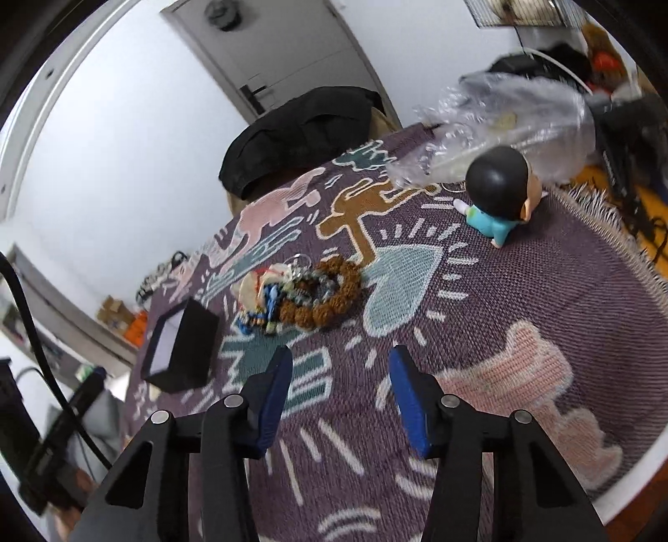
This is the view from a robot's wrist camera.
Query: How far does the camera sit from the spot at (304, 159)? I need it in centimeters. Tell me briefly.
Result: Around 63.3 centimeters.
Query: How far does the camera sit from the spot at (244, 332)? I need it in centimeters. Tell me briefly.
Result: Around 29.9 centimeters.
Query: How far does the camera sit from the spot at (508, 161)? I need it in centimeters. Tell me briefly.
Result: Around 14.6 centimeters.
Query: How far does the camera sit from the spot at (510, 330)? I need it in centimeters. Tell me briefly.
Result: Around 15.7 centimeters.
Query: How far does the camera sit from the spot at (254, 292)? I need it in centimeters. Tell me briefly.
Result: Around 29.5 centimeters.
